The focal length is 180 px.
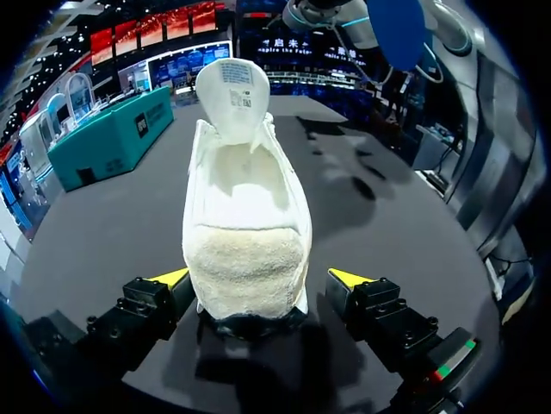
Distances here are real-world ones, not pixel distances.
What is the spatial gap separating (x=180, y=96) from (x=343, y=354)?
18.634ft

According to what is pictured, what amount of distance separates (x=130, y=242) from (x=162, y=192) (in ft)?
0.323

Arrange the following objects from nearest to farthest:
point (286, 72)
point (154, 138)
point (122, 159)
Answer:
point (122, 159), point (154, 138), point (286, 72)

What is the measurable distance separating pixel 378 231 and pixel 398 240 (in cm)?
3.1

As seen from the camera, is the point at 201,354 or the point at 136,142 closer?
the point at 201,354

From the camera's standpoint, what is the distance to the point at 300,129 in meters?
0.427

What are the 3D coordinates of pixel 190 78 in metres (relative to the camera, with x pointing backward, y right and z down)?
(-4.070, -2.356, -3.794)

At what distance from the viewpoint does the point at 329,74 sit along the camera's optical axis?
195.0cm

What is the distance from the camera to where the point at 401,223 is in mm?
201

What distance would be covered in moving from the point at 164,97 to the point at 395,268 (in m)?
0.705

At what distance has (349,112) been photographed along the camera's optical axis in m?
2.252

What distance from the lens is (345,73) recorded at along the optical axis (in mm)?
1930

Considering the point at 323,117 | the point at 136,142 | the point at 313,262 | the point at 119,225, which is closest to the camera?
the point at 313,262

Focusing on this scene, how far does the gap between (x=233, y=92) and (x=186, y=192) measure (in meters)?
0.172

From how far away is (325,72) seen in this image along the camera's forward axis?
1934 millimetres

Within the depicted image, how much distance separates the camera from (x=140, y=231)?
0.639 feet

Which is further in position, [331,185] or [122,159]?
[122,159]

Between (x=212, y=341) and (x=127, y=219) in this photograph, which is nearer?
(x=212, y=341)

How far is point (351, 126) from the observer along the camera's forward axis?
0.476 m

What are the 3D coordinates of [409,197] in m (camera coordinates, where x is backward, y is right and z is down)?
(-0.240, 0.235, -0.016)

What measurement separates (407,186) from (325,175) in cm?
16.5

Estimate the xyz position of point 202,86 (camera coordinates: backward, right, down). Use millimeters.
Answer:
(-125, -58, -103)

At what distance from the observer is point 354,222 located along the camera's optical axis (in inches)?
8.11
